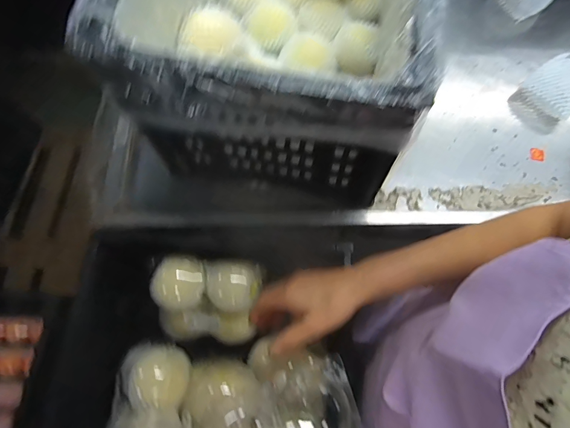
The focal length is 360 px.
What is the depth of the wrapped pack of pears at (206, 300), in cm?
62.4
